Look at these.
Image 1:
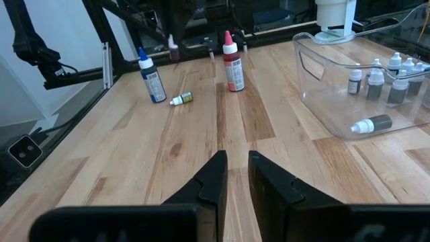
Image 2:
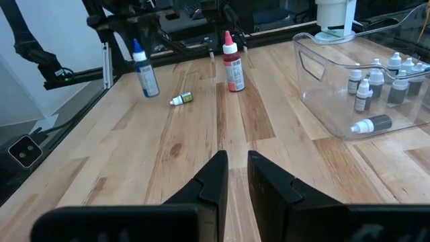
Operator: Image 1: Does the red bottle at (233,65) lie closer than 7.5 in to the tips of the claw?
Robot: no
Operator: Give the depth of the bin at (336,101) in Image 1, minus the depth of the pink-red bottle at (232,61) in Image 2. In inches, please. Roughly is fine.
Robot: -5
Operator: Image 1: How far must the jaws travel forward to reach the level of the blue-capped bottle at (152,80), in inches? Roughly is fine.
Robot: 15
